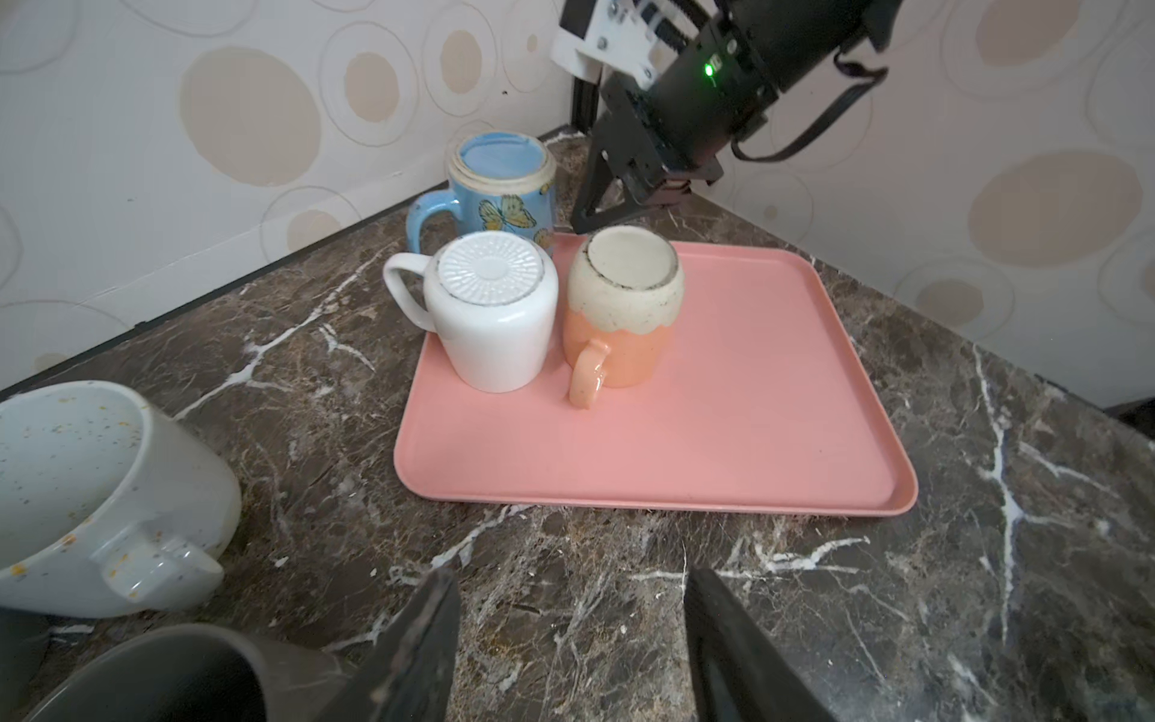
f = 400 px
To shift the view from the white mug at [493, 311] toward the dark mug at [156, 675], should the camera pan right or left?
1: right
2: left
Answer: 2
From the camera's view, can you rule out the white mug at [493, 311] being to the left of the dark mug at [156, 675]?
1: no
2: yes
Answer: 2
If a torch held at the camera lights two identical objects, which ends up lit more strongly, the blue butterfly mug at [500, 182] or the dark mug at [156, 675]?
1: the dark mug
2: the blue butterfly mug
Answer: 1
Leaving out the nearer of the dark mug at [156, 675] and the blue butterfly mug at [500, 182] to the camera, is the dark mug at [156, 675] the one left?
1: yes
2: no
Answer: 2
